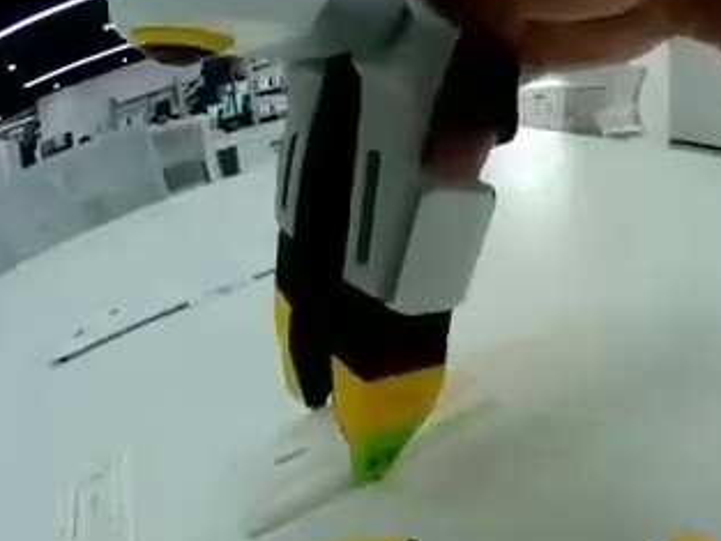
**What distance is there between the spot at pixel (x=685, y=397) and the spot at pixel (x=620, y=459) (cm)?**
4.5

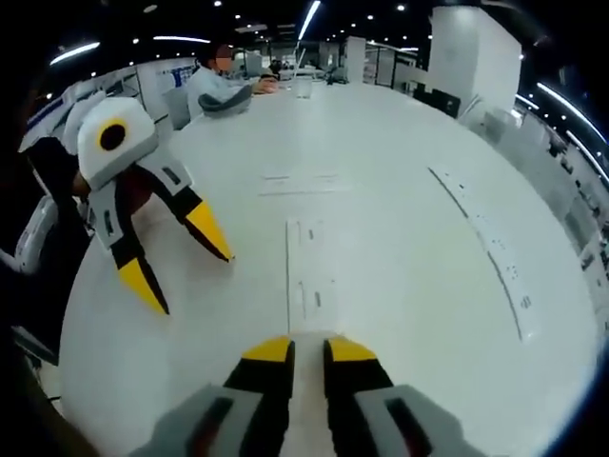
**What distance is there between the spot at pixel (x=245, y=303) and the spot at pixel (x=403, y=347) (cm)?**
11.8

